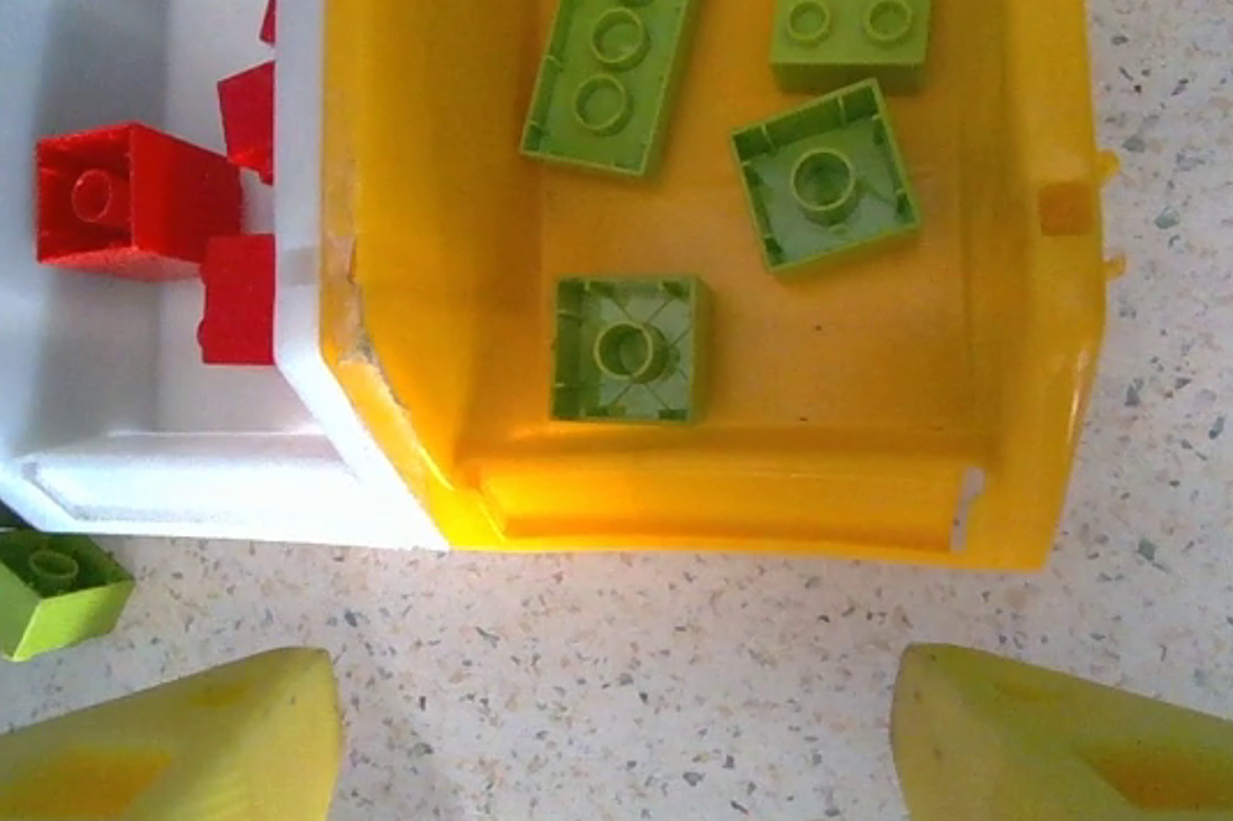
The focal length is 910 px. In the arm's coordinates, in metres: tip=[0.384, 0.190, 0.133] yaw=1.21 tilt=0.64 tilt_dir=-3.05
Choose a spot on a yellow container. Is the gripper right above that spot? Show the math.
Yellow container: at (783, 512)
Where the gripper would land: (775, 559)
Error right in the image: about 0.007 m
Error up in the image: about 0.012 m
Image right, in the arm's axes = (cos(yaw), sin(yaw)) = (cos(1.21), sin(1.21)) = (0.353, 0.936)
Image up, in the arm's axes = (-sin(yaw), cos(yaw)) = (-0.936, 0.353)
Move = error right * image right + error up * image up = 0.007 * (0.353, 0.936) + 0.012 * (-0.936, 0.353) = (-0.009, 0.011) m
New position = tip + move = (0.384, 0.190) + (-0.009, 0.011) = (0.375, 0.201) m
Distance to move = sqrt((-0.009)^2 + 0.011^2) = 0.014 m
Lined up (within 0.02 m)? 0.014 < 0.02, so yes
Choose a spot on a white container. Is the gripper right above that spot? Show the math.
White container: at (160, 472)
Where the gripper would land: (775, 559)
Error right in the image: about -0.134 m
Error up in the image: about 0.020 m
Image right, in the arm's axes = (cos(yaw), sin(yaw)) = (cos(1.21), sin(1.21)) = (0.353, 0.936)
Image up, in the arm's axes = (-sin(yaw), cos(yaw)) = (-0.936, 0.353)
Move = error right * image right + error up * image up = -0.134 * (0.353, 0.936) + 0.020 * (-0.936, 0.353) = (-0.066, -0.118) m
New position = tip + move = (0.384, 0.190) + (-0.066, -0.118) = (0.318, 0.072) m
Distance to move = sqrt((-0.066)^2 + (-0.118)^2) = 0.135 m
Lined up (within 0.02 m)? 0.135 >= 0.02, so no
